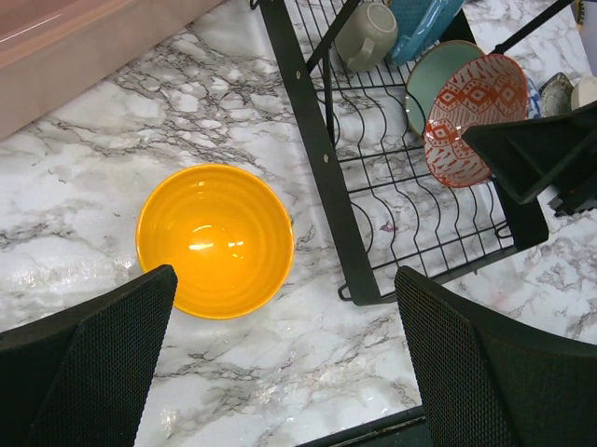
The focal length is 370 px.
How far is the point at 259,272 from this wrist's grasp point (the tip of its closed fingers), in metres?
0.18

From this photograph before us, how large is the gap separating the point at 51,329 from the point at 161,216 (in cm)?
21.6

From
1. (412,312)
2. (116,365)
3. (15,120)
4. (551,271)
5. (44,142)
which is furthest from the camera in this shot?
(551,271)

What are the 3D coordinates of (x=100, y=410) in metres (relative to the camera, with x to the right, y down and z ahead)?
(-0.052, 0.047, 0.094)

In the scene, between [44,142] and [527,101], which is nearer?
[527,101]

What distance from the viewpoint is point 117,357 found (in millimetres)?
103

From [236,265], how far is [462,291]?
1.009 ft

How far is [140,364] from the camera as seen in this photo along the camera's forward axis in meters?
0.12

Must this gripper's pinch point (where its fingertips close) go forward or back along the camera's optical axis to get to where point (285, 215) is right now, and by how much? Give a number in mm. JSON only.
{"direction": "forward", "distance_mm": 171}

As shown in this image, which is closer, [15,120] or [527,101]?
[527,101]

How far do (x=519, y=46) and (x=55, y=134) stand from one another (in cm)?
74.4

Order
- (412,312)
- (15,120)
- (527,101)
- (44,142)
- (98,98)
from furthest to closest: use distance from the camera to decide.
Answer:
(98,98), (44,142), (15,120), (527,101), (412,312)

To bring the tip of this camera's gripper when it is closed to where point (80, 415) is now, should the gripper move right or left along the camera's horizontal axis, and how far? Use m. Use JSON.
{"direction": "left", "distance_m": 0.046}

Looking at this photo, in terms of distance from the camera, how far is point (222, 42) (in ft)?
1.37

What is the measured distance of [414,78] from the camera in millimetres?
475

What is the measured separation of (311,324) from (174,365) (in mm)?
138

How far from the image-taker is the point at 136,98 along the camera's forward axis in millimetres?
365

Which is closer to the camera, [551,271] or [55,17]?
[55,17]

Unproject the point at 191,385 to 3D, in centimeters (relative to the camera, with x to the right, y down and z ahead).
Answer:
(-9.8, 14.2, 32.7)

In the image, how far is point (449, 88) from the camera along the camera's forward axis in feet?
1.18

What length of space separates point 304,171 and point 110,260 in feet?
0.72

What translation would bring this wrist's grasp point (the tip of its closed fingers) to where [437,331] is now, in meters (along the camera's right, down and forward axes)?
(0.046, 0.011, -0.045)

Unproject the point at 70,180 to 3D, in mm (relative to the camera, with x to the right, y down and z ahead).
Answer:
(-207, -43, 325)

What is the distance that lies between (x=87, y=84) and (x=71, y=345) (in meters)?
0.33

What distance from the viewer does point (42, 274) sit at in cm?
30.1

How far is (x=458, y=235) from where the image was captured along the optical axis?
492mm

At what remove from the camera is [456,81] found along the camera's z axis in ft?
1.16
